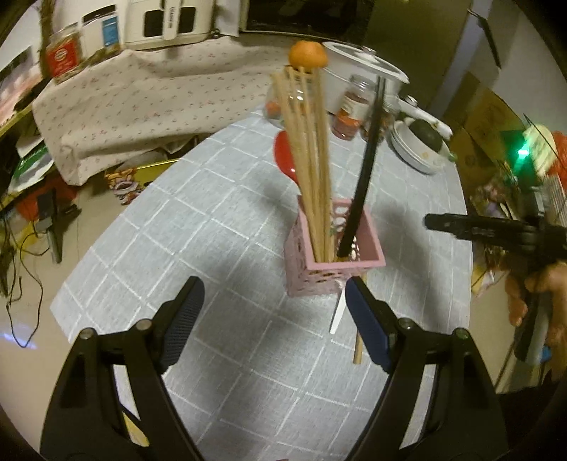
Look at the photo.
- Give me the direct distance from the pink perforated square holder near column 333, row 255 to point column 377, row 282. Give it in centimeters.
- Straight line: 10.5 centimeters.
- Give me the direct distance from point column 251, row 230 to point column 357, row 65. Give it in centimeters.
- Straight line: 41.7 centimeters.
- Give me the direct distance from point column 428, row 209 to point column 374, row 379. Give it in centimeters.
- Straight line: 35.2 centimeters.
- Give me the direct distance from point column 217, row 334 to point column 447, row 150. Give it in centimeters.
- Straight line: 63.2 centimeters.
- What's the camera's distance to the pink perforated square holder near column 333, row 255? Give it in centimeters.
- About 23.2 centimeters.
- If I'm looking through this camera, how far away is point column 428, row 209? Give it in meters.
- The camera is 0.380 meters from point column 428, row 209.
